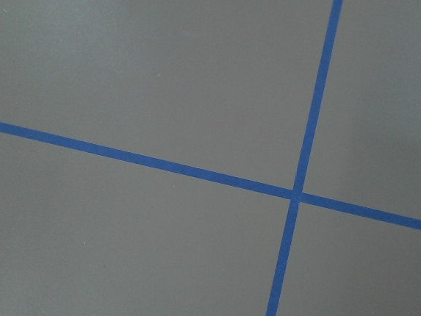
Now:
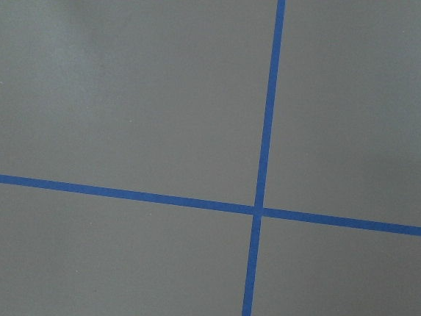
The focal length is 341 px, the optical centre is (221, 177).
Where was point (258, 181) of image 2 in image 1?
[300, 162]
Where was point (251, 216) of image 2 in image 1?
[288, 201]
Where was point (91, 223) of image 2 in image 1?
[104, 190]
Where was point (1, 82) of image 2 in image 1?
[4, 10]
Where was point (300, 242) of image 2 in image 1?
[340, 234]
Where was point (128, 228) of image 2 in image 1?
[146, 200]
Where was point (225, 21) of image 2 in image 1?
out of view
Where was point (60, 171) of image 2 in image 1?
[71, 126]
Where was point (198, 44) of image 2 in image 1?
out of view
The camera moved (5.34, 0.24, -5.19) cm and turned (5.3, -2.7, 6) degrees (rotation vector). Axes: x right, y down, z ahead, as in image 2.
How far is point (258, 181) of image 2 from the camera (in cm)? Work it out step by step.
Match in image 1: (300, 162)
Lens distortion: small
Without the rotation = (300, 162) rotated by (-5.3, 2.7, -6) degrees = (317, 184)
Parallax in x = 317 − 258 = 59 px
Pixels from centre = 317 − 221 = 96 px
Depth = (focal length × move right − pixels from centre × move ahead) / parallax = (341 × 5.34 − 96 × (-5.19)) / 59 = (1820.94 − (-498.24)) / 59 = 2319.18 / 59 = 39.3 cm
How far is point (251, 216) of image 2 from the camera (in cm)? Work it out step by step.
Match in image 1: (288, 201)
Lens distortion: small
Without the rotation = (288, 201) rotated by (-5.3, 2.7, -6) degrees = (309, 225)
Parallax in x = 309 − 251 = 58 px
Pixels from centre = 309 − 221 = 88 px
Depth = (focal length × move right − pixels from centre × move ahead) / parallax = (341 × 5.34 − 88 × (-5.19)) / 58 = (1820.94 − (-456.72)) / 58 = 2277.66 / 58 = 39.3 cm
